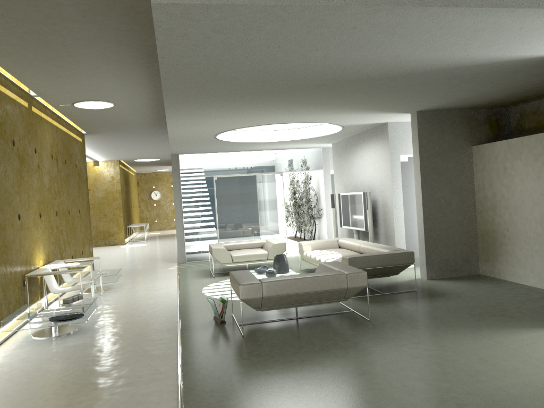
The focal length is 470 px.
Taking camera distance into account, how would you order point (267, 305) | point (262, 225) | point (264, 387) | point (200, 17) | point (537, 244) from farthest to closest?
point (262, 225), point (537, 244), point (267, 305), point (264, 387), point (200, 17)

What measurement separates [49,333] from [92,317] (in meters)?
0.77

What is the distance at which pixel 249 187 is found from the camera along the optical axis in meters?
12.0

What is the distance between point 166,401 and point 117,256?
1125 centimetres

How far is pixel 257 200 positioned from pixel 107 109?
4.59m

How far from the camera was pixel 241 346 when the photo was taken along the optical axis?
4.78 m

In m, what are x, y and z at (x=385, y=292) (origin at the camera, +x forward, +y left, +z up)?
(6.84, -1.65, -1.28)

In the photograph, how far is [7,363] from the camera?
474cm

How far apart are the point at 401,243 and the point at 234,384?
5.51 metres

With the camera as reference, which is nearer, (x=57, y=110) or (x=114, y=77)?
(x=114, y=77)

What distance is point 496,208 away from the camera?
23.7 ft

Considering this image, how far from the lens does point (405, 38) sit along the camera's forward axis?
3.80 meters

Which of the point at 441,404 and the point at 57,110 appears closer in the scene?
the point at 441,404

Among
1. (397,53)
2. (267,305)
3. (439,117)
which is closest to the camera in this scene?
(397,53)

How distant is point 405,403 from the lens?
129 inches

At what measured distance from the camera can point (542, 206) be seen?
20.7 feet

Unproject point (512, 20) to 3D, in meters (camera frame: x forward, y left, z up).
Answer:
(3.54, -1.81, 1.38)

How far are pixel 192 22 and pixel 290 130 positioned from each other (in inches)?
281

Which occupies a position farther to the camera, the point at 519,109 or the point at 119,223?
the point at 119,223

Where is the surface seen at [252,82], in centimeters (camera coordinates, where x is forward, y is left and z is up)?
(492, 20, 127)

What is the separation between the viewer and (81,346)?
16.9ft

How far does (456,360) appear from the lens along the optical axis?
4.01 m

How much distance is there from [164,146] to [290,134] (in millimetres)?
6118
